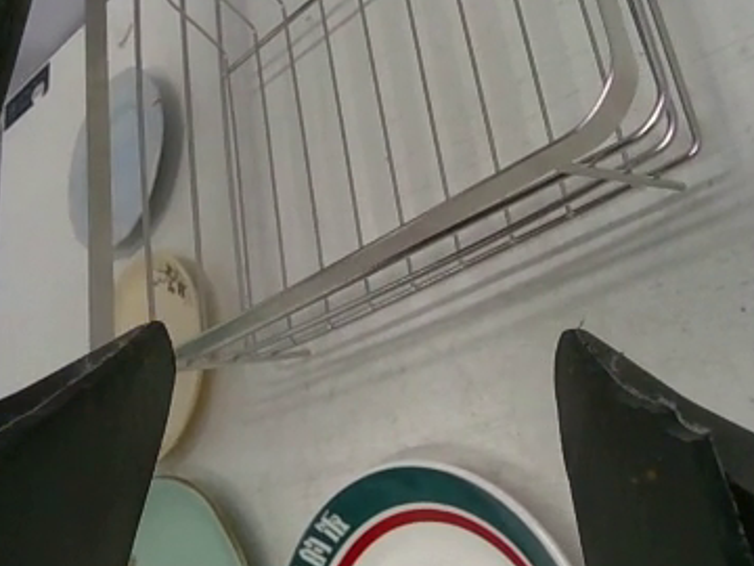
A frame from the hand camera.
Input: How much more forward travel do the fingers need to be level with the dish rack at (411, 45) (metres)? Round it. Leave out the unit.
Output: 0.30
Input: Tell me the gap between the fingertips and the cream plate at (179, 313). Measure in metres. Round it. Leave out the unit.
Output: 0.44
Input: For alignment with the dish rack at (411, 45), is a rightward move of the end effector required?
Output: Yes
